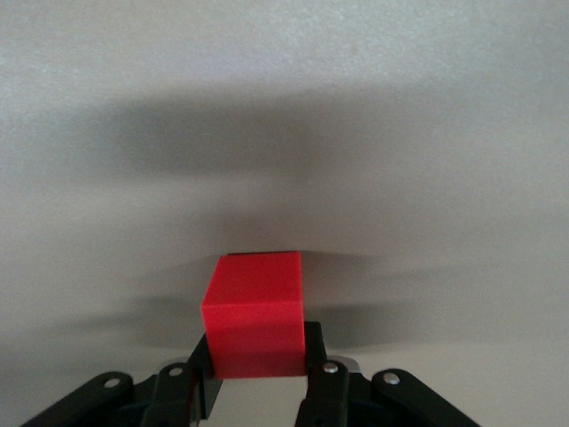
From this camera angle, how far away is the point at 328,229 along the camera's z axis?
14.2 centimetres

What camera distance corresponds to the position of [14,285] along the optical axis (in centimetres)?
16.2

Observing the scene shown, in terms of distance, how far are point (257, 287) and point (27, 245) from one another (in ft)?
0.365

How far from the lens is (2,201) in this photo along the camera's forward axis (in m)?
0.146

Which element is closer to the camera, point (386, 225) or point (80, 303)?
point (386, 225)

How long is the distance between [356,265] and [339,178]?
0.130 ft

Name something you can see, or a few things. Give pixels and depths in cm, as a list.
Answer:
- red cube (255, 313): 11.7 cm

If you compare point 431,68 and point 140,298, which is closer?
point 431,68

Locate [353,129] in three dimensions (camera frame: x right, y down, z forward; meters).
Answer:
(0.025, -0.031, 0.127)

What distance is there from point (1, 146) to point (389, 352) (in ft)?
0.625

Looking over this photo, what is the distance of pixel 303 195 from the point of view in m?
0.137

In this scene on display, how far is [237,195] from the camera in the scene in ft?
0.456

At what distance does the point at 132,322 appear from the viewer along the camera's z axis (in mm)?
166

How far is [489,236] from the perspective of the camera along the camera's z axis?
13.9 centimetres

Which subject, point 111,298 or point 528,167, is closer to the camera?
point 528,167

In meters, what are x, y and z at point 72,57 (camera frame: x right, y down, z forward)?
(-0.077, -0.057, 0.123)

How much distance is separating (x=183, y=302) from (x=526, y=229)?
0.494ft

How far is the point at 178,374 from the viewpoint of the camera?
0.374 ft
